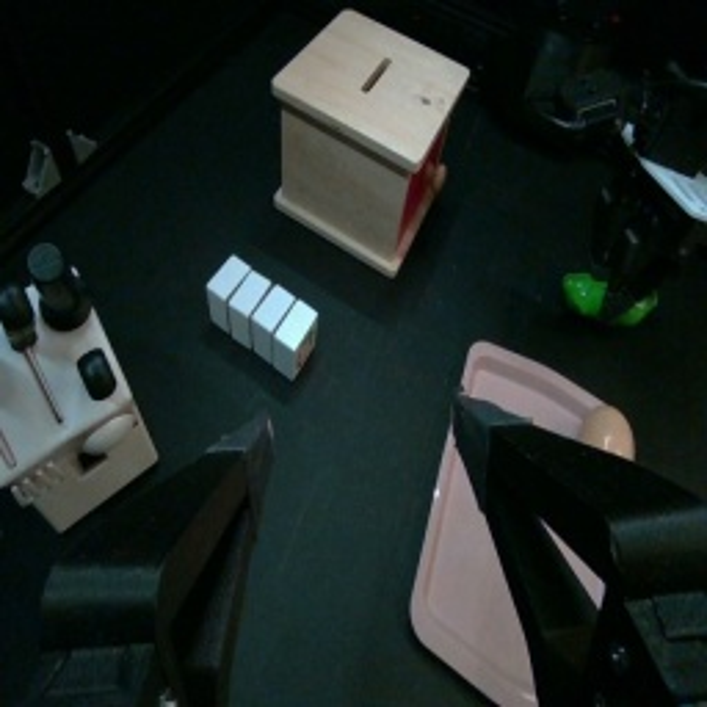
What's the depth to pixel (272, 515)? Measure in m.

0.349m

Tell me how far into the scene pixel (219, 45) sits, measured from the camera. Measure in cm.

60.4cm

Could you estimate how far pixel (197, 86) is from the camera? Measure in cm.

58.2cm

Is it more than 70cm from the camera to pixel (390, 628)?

nope

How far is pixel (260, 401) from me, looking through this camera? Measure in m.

0.392m

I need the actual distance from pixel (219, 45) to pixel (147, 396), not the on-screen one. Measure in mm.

420mm

